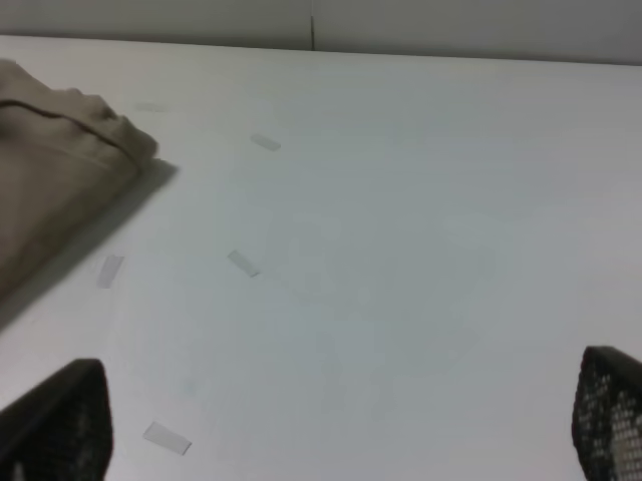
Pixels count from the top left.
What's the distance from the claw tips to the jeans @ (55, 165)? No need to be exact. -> That's about 16 inches.
